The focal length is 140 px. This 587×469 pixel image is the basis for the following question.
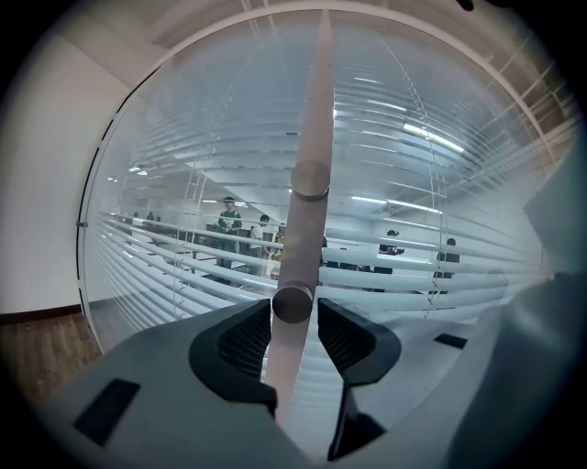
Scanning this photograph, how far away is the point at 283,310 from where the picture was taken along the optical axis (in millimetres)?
103

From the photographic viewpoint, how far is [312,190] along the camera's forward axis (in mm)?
112

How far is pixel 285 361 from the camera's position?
0.116 m

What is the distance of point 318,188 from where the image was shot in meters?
0.112

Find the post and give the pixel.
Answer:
(317, 110)
